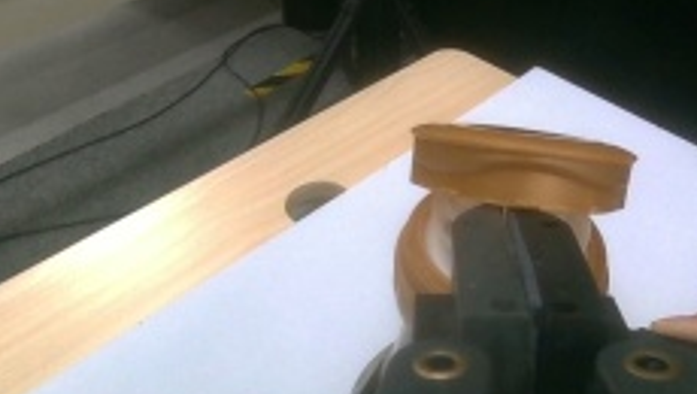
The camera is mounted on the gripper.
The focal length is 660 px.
**Find the depth of the surface at (16, 219).**
From the viewpoint of this photo, the surface at (16, 219) is 1.44 m away.

**I want to know how far the surface at (353, 240) is from the camera.**
From the lens, the surface at (353, 240) is about 0.44 m away.

**How far is the surface at (353, 240) to the surface at (56, 104)?**
The real-world distance between the surface at (353, 240) and the surface at (56, 104) is approximately 1.49 m.

**For this photo, is the surface at (71, 174) or the surface at (83, 253) closer to the camera?**
Of the surface at (71, 174) and the surface at (83, 253), nearest the camera position is the surface at (83, 253).

**Of the two, the surface at (56, 104) and the surface at (546, 28), which is closest to the camera?**
Of the surface at (56, 104) and the surface at (546, 28), the shallower in depth is the surface at (546, 28).

**What distance is there between the surface at (546, 28) and the surface at (71, 174)?**
A straight line from the surface at (546, 28) to the surface at (71, 174) would be 1.07 m long.

**Estimate the distance that separates the surface at (83, 253) and the surface at (7, 237).**
A straight line from the surface at (83, 253) to the surface at (7, 237) would be 1.06 m long.

**Is the surface at (7, 237) more than 3 m from where the picture was taken? (yes/no)**
no

